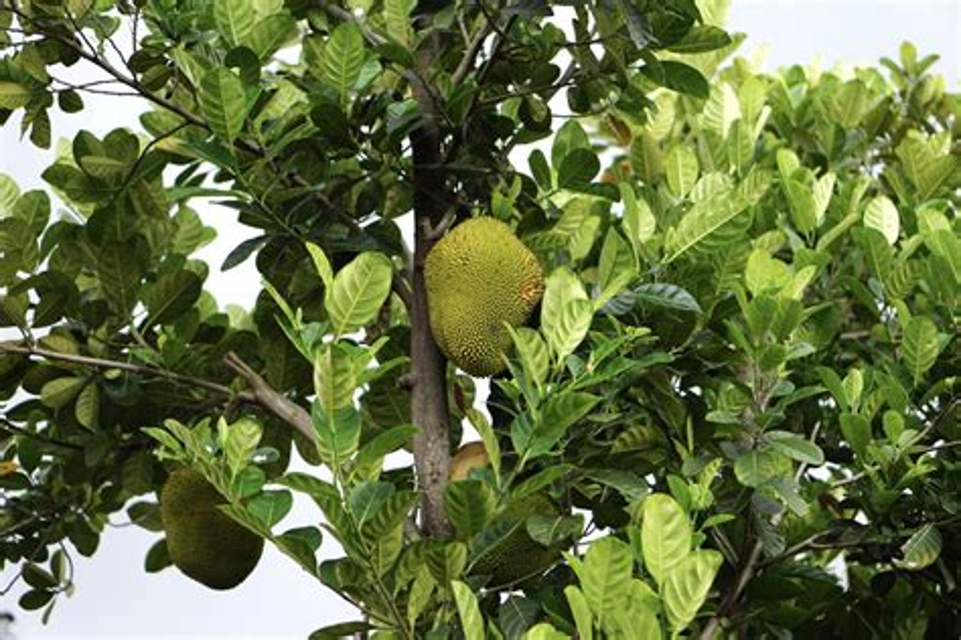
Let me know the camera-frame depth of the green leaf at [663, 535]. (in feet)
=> 14.1 feet
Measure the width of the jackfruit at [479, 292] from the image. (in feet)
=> 0.7 feet
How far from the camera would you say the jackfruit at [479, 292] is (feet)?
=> 16.0 feet
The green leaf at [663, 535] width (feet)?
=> 0.3 feet
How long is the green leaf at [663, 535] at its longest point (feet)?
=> 0.5 feet
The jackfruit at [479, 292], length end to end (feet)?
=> 1.0 feet
